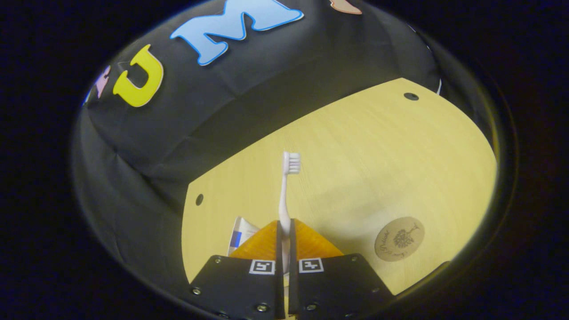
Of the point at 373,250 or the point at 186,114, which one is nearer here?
the point at 373,250

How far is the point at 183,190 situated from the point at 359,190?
0.83 m

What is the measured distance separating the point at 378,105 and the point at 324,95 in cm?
19.0

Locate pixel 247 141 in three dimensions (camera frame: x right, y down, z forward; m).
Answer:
(-0.133, -0.153, 0.580)

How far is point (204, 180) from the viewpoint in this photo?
2.177ft

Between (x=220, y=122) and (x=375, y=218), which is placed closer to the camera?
(x=375, y=218)

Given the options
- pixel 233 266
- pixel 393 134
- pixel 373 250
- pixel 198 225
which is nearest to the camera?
pixel 233 266

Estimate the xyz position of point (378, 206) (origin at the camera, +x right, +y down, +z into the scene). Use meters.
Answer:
(0.174, 0.065, 0.211)

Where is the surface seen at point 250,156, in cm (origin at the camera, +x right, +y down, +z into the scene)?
(-10.9, -7.2, 53.5)

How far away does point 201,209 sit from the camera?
53.5 centimetres

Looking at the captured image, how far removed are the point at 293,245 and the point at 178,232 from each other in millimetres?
818

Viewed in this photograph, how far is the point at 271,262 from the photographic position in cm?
7.4

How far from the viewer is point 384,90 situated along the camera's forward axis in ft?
1.11

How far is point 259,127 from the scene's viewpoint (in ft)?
1.73

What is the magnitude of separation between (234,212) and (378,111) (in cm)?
55.0

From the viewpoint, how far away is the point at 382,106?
31.4cm

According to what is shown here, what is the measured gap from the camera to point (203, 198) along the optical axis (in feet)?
1.85

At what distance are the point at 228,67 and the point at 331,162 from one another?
433mm

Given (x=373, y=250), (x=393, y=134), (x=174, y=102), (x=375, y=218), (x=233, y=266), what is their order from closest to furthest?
(x=233, y=266) < (x=373, y=250) < (x=375, y=218) < (x=393, y=134) < (x=174, y=102)

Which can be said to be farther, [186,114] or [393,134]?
[186,114]

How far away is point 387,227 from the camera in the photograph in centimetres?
17.1

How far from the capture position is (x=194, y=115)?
1.444ft

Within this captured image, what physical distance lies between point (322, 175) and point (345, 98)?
1.184 feet
